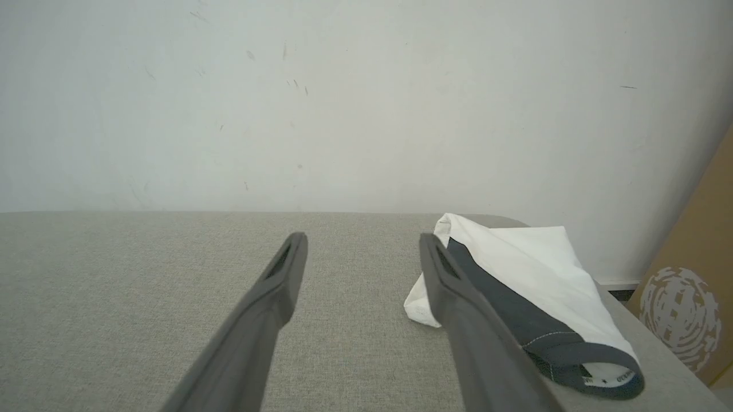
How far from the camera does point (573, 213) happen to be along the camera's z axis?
2.224 feet

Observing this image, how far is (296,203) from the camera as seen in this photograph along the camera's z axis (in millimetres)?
658

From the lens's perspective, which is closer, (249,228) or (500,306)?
(500,306)

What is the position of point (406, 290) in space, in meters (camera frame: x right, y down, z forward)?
(0.048, 0.095, 0.313)

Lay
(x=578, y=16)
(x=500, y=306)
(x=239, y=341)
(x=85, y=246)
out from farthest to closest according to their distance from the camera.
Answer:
1. (x=578, y=16)
2. (x=85, y=246)
3. (x=500, y=306)
4. (x=239, y=341)

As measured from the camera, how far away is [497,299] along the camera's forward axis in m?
0.253

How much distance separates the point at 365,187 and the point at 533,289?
426mm

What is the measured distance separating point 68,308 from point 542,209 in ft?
2.732

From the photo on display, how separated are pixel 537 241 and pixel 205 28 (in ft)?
2.133

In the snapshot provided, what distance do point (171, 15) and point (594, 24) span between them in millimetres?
786

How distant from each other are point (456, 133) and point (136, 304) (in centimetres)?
58.6

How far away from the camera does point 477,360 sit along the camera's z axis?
0.205 ft

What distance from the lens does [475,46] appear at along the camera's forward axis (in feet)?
1.724

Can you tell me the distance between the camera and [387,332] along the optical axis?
0.262 m

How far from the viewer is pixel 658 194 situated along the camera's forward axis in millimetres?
658

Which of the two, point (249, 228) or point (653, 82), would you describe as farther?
point (653, 82)

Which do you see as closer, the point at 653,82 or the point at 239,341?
the point at 239,341

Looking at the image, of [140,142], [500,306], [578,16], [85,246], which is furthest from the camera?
[140,142]

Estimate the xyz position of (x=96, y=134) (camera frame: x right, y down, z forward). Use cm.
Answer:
(-57.1, -15.2, 58.4)

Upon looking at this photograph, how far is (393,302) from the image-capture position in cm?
29.6

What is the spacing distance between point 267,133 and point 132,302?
40.0 centimetres

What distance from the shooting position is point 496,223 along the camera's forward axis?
19.82 inches

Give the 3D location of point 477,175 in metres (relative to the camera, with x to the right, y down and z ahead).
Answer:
(0.256, -0.067, 0.634)
